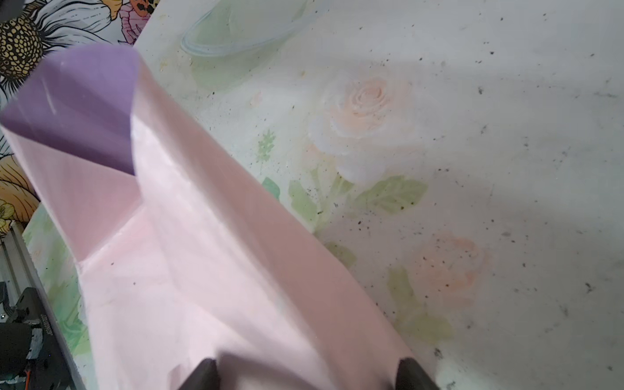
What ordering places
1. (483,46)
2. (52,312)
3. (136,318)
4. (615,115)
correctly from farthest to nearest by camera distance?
(52,312) → (483,46) → (615,115) → (136,318)

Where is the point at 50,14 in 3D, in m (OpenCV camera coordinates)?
(-0.458, -0.296, 0.526)

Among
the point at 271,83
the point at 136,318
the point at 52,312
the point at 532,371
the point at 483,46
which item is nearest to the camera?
the point at 136,318

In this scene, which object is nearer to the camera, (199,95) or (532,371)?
(532,371)

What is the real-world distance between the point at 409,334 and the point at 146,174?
0.177 meters

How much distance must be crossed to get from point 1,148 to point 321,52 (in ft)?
1.985

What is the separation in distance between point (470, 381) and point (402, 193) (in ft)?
0.382

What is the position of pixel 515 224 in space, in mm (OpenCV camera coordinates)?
(124, 17, 183)

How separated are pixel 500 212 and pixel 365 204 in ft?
0.293

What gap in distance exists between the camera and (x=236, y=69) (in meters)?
0.382

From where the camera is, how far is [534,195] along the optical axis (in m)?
0.184

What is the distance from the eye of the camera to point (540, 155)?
19.0 cm

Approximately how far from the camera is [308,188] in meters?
0.265

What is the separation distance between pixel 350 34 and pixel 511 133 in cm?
18.1

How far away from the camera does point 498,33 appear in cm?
23.2

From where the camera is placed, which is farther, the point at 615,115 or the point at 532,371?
the point at 615,115

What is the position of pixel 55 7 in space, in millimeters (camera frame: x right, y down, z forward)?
(-451, -309, 529)

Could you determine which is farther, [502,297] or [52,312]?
[52,312]

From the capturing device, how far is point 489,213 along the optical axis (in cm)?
19.1

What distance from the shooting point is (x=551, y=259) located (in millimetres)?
169

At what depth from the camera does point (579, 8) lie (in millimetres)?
211

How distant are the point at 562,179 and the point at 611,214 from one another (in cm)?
2.8

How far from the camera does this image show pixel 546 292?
0.164m
